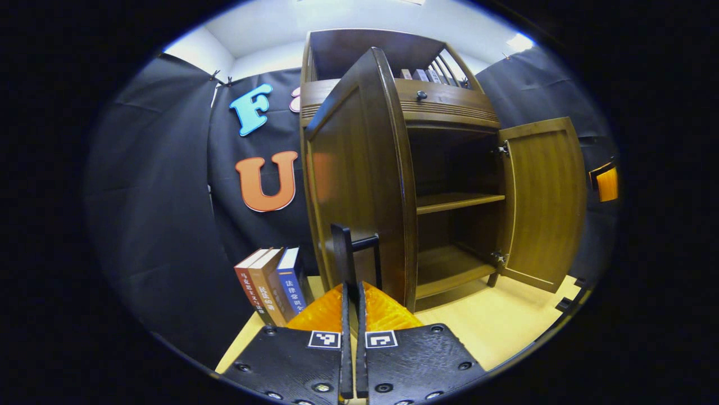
### Need depth of pixel [412, 324] from the camera. Report lengths in metres.
0.071

### Camera distance of pixel [477, 310], in metres?
0.357

### Find the distance between pixel [452, 105] and the camera. Report lengths in metres.
0.337

